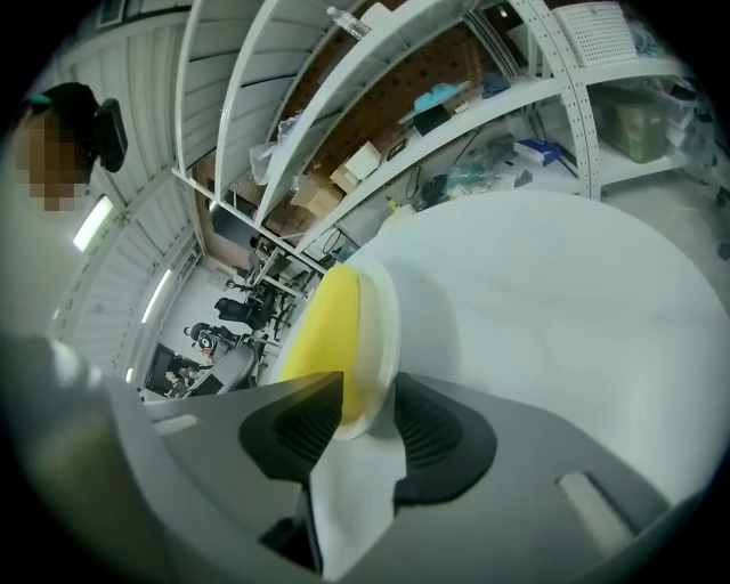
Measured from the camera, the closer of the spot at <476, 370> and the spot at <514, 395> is the spot at <514, 395>.
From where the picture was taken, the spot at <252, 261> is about 239.8 centimeters away.
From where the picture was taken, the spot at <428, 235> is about 16.2 centimeters away.
